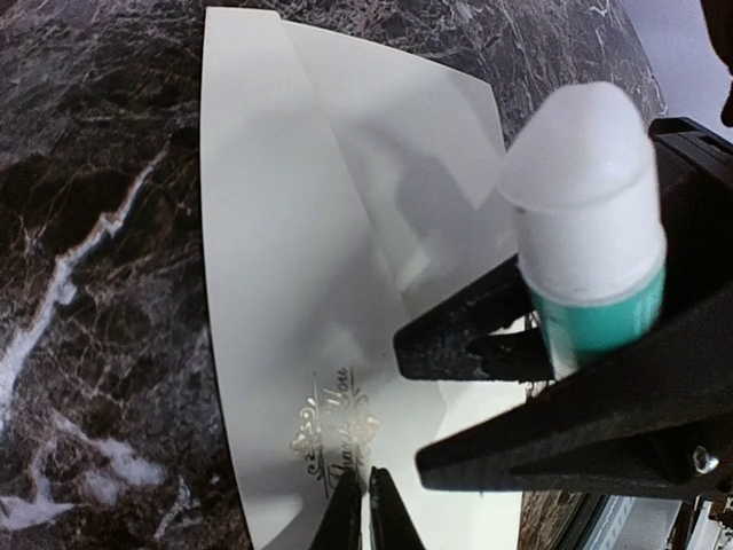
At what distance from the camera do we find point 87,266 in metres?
0.07

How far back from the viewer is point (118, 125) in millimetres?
71

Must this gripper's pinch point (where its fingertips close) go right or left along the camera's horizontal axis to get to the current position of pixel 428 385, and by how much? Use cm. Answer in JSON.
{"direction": "right", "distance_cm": 1.9}

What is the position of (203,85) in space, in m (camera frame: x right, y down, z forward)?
(-0.036, -0.045, 0.081)

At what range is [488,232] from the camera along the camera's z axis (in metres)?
0.13

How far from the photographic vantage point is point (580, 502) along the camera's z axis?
0.18 m

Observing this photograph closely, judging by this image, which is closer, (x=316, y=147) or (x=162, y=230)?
(x=162, y=230)

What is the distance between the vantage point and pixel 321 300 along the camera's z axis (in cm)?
9.6

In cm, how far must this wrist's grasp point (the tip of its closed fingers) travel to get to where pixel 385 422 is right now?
1.9

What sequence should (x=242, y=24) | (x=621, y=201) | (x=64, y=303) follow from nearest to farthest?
(x=621, y=201), (x=64, y=303), (x=242, y=24)

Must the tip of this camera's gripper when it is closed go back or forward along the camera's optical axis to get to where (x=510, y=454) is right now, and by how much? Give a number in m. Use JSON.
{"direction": "back", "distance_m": 0.039}

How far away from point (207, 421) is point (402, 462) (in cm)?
5.9

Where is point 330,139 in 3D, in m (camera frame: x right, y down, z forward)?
(-0.007, -0.036, 0.099)

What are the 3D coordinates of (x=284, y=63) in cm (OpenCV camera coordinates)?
(-1.9, -5.6, 9.2)

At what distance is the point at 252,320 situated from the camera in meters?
0.09

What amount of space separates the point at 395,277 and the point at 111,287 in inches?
2.85

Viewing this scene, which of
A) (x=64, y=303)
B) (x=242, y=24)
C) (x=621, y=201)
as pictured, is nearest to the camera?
(x=621, y=201)

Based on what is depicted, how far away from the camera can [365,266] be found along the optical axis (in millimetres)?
103

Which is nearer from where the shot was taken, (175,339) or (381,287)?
(175,339)

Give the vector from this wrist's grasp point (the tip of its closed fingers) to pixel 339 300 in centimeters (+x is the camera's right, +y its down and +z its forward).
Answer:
(-0.7, -4.8, 0.6)

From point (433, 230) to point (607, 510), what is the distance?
0.804ft

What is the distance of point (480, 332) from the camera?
86 mm

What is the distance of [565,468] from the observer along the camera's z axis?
0.06 m

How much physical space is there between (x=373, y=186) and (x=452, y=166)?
0.113ft

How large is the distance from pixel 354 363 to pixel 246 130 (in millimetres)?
64

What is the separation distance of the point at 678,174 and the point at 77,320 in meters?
0.13
